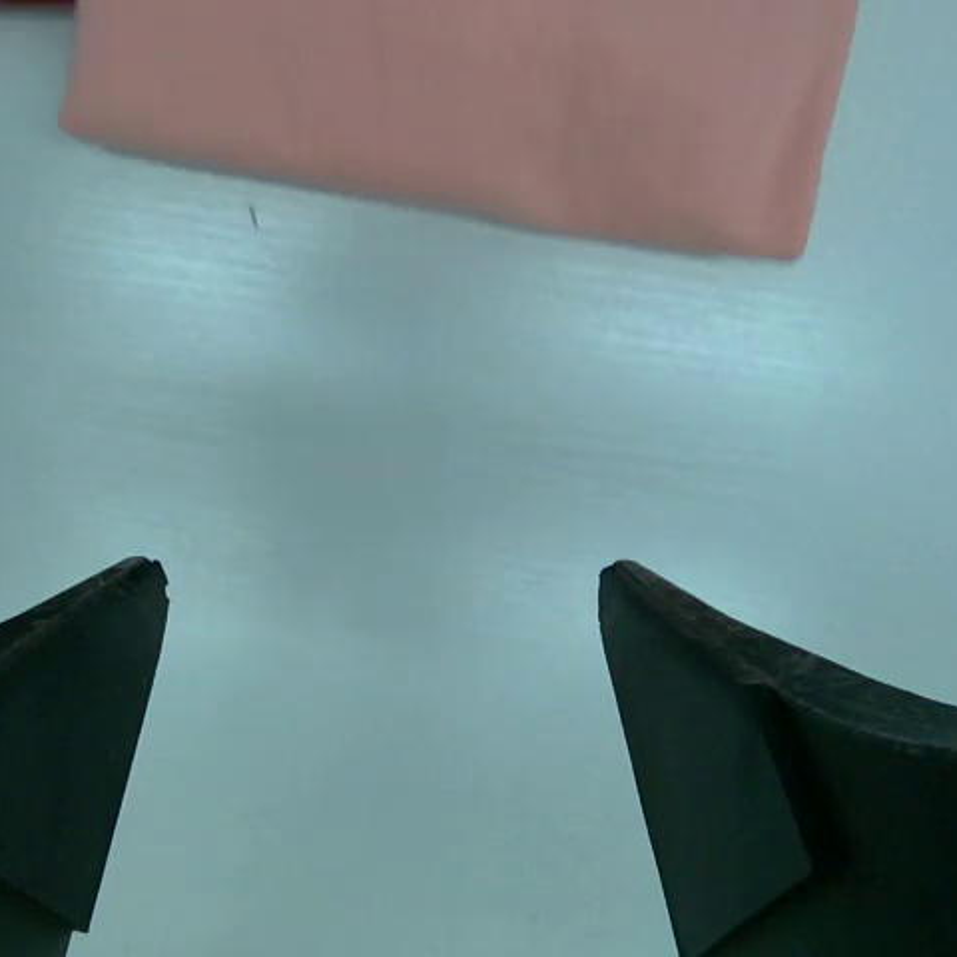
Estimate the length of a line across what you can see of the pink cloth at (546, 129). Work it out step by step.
True size ~ 24.6 cm
Opposite edges: (64, 129), (828, 129)
Size in the image = 828 - 64 = 764 px
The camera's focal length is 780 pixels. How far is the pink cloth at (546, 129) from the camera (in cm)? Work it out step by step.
Distance from the camera = focal length * true size / size in the image = 780 * 24.6 / 764 = 25.1 cm
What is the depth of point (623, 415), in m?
0.28
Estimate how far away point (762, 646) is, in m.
0.10
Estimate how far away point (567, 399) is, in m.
0.27
